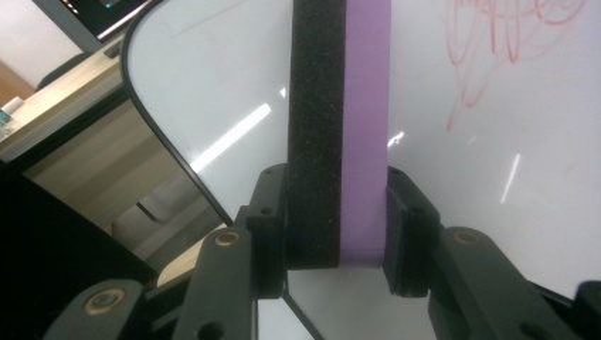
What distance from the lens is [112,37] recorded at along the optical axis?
51.23 inches

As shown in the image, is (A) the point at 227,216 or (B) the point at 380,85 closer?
(B) the point at 380,85

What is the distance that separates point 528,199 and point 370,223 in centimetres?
9.9

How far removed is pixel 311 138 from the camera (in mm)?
92

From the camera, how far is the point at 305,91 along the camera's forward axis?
93 mm

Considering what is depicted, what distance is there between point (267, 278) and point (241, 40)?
10.4 cm

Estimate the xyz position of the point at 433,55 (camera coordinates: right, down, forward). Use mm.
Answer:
(60, -52, 140)

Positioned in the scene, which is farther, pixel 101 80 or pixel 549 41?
pixel 101 80

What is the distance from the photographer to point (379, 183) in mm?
92

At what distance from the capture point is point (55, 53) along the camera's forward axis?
10.494ft

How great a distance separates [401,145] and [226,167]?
0.078m

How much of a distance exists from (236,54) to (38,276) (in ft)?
3.964

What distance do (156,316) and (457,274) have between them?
0.063m

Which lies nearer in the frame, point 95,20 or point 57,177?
point 57,177

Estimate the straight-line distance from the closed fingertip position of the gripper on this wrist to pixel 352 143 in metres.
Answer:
0.027

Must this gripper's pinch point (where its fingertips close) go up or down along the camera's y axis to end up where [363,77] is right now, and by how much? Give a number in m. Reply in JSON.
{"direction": "up", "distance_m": 0.036}

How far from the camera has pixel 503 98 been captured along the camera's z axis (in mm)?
142

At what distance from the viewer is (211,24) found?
0.442ft

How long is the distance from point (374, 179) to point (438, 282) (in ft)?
0.107

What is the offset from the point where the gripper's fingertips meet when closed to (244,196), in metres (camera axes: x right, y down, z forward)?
(-0.034, 0.004, 0.019)

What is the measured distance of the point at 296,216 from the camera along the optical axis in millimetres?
89

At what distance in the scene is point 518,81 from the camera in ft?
0.467

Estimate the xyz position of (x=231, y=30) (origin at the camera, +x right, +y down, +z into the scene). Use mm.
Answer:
(-30, -62, 135)

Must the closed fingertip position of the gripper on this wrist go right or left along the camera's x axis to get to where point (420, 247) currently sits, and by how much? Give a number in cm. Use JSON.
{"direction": "right", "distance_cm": 2.1}

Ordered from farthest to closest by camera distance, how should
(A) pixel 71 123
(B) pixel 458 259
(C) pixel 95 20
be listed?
1. (C) pixel 95 20
2. (A) pixel 71 123
3. (B) pixel 458 259

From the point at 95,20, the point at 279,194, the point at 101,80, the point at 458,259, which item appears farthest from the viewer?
the point at 95,20

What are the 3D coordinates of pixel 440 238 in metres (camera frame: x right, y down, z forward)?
(0.034, 0.017, 0.074)
